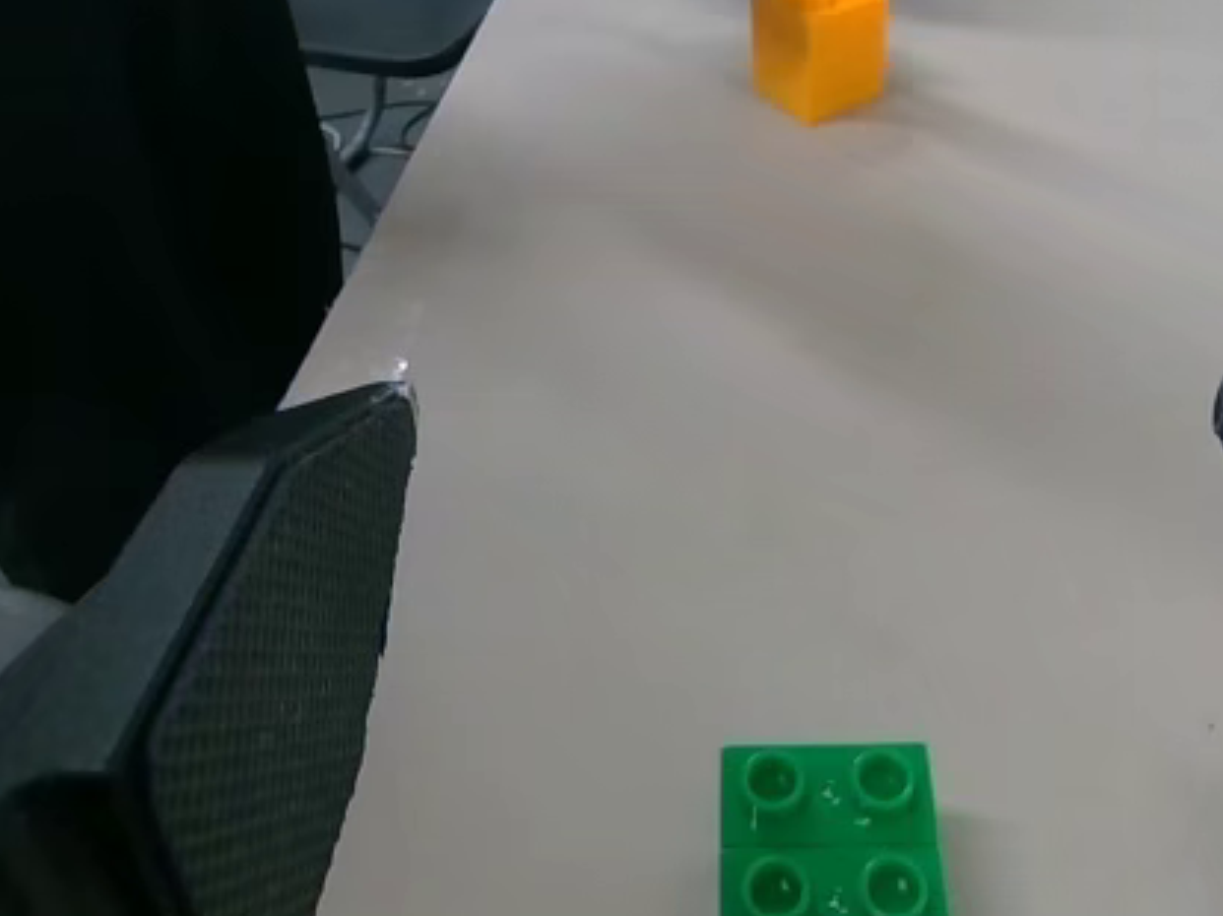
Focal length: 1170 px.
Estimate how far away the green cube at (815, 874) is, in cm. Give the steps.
True size: about 3.1 cm
Opposite edges: (719, 874), (946, 874)
Size in the image = 946 - 719 = 227 px
Depth = focal length * true size / size in the image = 1170 * 3.1 / 227 = 16.0 cm
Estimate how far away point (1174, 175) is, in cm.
33.2
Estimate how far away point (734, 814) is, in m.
0.16
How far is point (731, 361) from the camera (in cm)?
28.0
